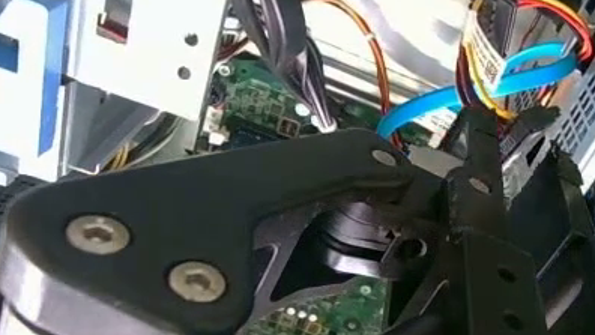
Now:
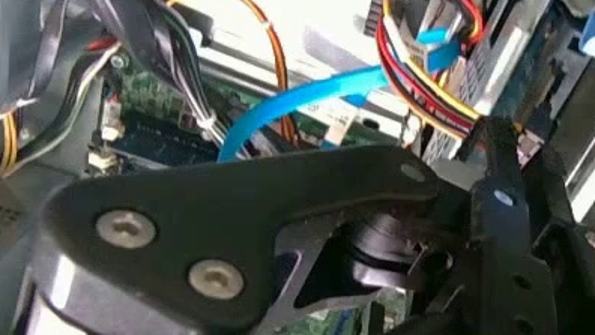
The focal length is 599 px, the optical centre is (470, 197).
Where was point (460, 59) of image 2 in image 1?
[575, 71]
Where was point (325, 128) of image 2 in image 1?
[429, 134]
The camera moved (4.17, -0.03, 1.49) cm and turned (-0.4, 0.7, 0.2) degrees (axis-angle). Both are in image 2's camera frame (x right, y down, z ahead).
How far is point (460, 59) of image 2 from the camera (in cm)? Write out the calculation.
Match in image 1: (575, 71)
Lens distortion: small
Without the rotation = (575, 71) rotated by (0.4, -0.7, -0.2) degrees = (567, 67)
Shift in x = 567 - 460 = 107 px
Pixels from centre = 567 - 470 = 97 px
Depth = (focal length * move right - pixels from centre * move ahead) / shift = (599 * 4.17 - 97 * 1.49) / 107 = (2497.83 - 144.53) / 107 = 2353.3 / 107 = 22.0 cm
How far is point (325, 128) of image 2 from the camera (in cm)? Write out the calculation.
Match in image 1: (429, 134)
Lens distortion: small
Without the rotation = (429, 134) rotated by (0.4, -0.7, -0.2) degrees = (421, 130)
Shift in x = 421 - 325 = 96 px
Pixels from centre = 421 - 470 = -49 px
Depth = (focal length * move right - pixels from centre * move ahead) / shift = (599 * 4.17 - (-49) * 1.49) / 96 = (2497.83 - (-73.01)) / 96 = 2570.84 / 96 = 26.8 cm
